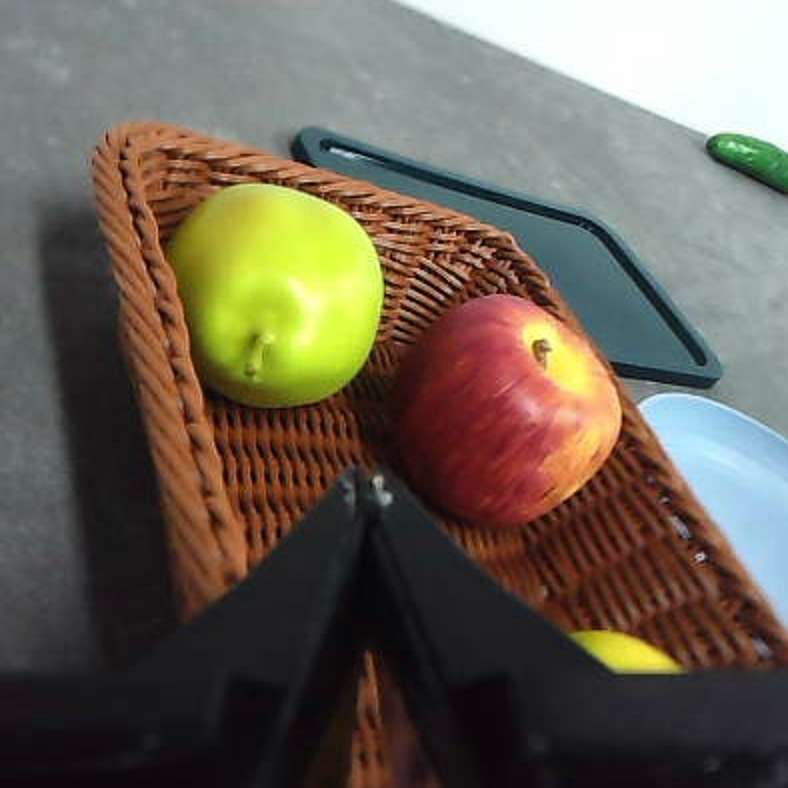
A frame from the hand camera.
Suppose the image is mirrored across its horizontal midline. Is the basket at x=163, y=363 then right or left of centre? left
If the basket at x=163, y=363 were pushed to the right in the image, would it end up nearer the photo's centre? yes
